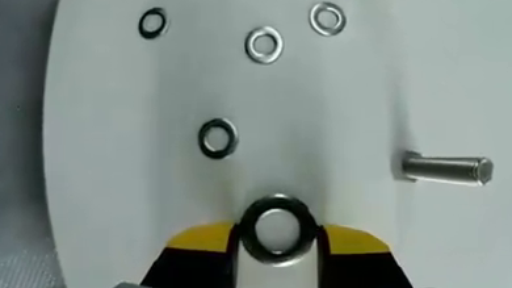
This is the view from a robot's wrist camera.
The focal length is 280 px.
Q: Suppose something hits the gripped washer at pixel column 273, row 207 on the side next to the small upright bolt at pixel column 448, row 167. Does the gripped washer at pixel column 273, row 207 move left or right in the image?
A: left
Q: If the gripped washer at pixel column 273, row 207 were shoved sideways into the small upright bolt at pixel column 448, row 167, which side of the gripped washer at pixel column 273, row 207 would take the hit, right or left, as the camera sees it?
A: right
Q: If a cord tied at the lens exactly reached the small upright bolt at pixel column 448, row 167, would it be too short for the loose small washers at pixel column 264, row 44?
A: yes
